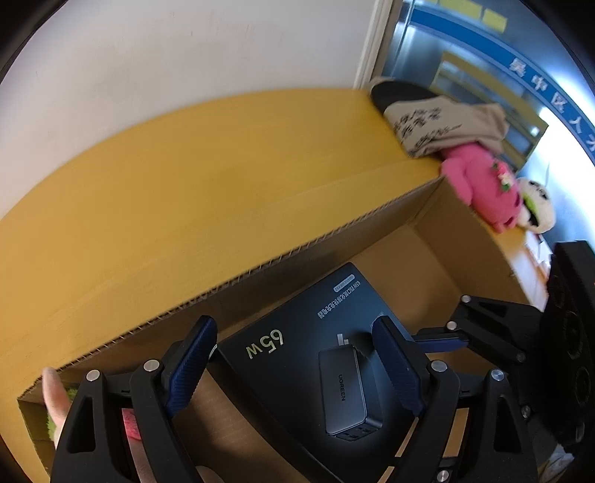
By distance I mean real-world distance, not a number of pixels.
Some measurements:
**Between pixel x=424, y=385 and pixel x=272, y=67, what's the distance?**
About 27 inches

**Which of pixel x=385, y=392 or pixel x=465, y=251 is the shorter distance from the camera?**
Pixel x=385, y=392

**Give me the range from the camera to pixel x=272, y=67.**
About 18 inches

